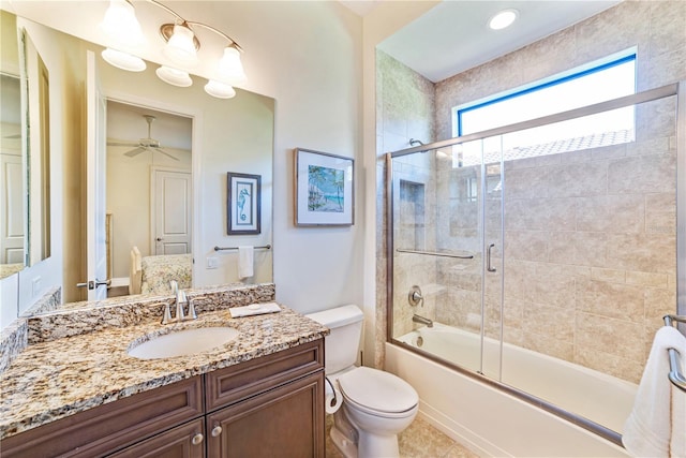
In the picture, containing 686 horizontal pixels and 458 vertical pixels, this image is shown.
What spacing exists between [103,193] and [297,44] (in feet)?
4.44

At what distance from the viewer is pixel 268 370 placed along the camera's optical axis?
1033 mm

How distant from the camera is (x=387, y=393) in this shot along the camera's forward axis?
151cm

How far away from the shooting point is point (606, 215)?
173 centimetres

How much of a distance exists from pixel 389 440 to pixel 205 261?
132 centimetres

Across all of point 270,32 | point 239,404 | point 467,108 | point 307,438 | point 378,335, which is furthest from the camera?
point 467,108

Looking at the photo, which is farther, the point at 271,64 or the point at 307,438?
the point at 271,64

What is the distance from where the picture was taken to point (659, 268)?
5.06ft

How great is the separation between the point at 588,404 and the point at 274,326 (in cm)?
191

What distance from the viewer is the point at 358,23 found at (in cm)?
203

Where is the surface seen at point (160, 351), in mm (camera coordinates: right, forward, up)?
(-736, 1103, -492)

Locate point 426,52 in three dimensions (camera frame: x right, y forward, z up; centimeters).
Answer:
(64, 210, 136)

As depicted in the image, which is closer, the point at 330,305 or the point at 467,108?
the point at 330,305

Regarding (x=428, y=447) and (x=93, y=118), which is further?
(x=428, y=447)

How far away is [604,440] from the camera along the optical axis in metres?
1.22

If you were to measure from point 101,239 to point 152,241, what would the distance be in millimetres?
179

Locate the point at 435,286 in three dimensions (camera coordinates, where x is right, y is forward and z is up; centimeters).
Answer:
(81, 239, -50)

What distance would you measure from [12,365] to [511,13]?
9.35 feet

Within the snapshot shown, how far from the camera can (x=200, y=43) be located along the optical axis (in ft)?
4.45

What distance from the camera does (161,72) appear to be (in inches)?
49.6

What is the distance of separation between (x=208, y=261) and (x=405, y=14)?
196cm

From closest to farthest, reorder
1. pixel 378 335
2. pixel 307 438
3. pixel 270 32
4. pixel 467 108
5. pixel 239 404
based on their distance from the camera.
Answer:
pixel 239 404
pixel 307 438
pixel 270 32
pixel 378 335
pixel 467 108

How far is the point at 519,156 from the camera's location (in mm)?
2010
